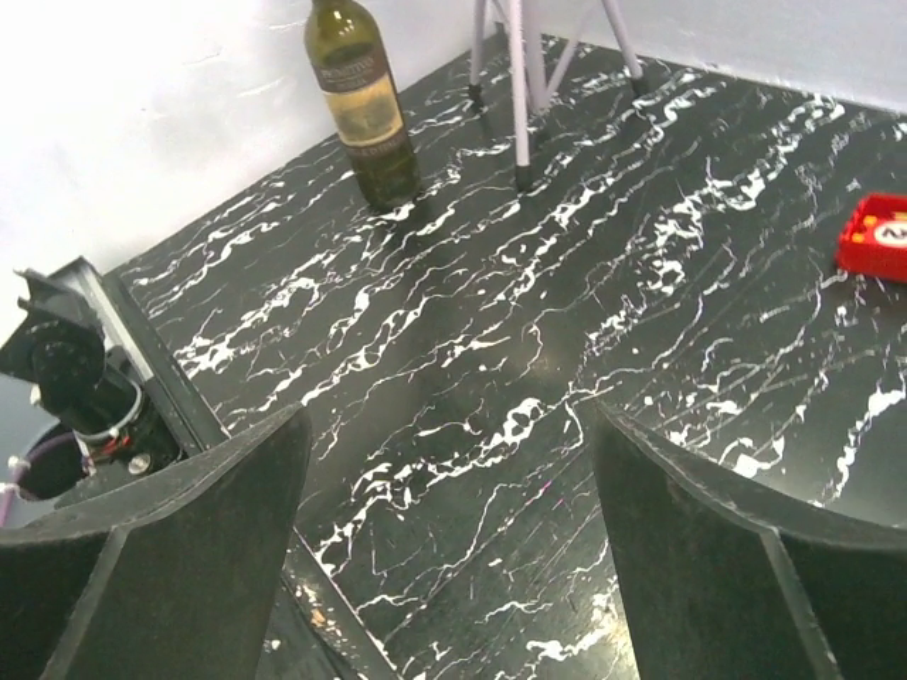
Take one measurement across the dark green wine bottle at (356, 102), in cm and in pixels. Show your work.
Physical size ≈ 6.7 cm
Edges: (332, 110), (396, 92)
Apparent size = √((396 − 332)² + (110 − 92)²) = 66 px
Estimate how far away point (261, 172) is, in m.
0.771
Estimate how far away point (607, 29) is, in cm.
77.3
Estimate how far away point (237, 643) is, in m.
0.100
